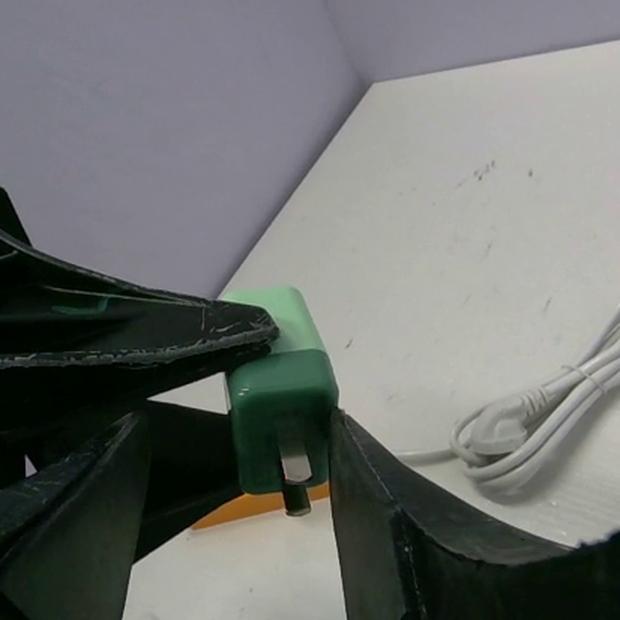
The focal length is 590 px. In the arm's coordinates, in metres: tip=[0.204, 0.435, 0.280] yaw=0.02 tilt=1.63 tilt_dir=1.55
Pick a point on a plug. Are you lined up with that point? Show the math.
Plug: pixel (282, 391)
Spot straight below the gripper: (235, 430)
Error right in the image ~ 0.017 m
Error up in the image ~ 0.001 m
Image right, in the arm's axes = (cos(yaw), sin(yaw)) = (cos(0.02), sin(0.02)) = (1.000, 0.020)
Image up, in the arm's axes = (-sin(yaw), cos(yaw)) = (-0.020, 1.000)
Move = error right * image right + error up * image up = 0.017 * (1.000, 0.020) + 0.001 * (-0.020, 1.000) = (0.017, 0.001) m
New position = tip + move = (0.204, 0.435) + (0.017, 0.001) = (0.221, 0.436) m
Distance to move = sqrt(0.017**2 + 0.001**2) = 0.017 m
Lined up (within 0.02 m)? 0.017 < 0.02, so yes
